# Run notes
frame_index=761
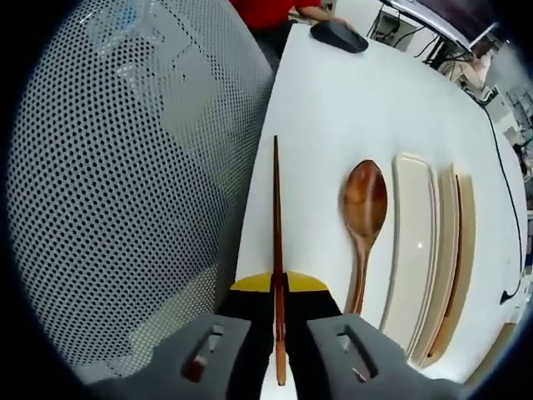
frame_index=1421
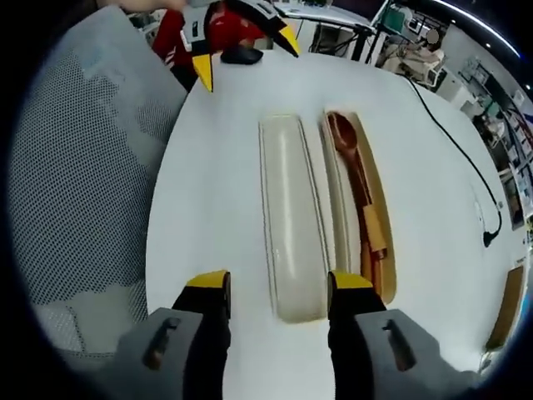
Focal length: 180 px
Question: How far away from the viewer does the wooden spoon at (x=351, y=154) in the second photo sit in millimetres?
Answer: about 187 mm

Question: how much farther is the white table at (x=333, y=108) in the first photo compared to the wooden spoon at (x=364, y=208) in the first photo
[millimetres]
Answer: about 40 mm

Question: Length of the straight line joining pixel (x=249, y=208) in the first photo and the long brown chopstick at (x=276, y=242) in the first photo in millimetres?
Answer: about 34 mm

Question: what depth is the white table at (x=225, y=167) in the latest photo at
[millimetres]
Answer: about 188 mm

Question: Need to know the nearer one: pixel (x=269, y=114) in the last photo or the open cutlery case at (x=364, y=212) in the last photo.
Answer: the open cutlery case at (x=364, y=212) in the last photo

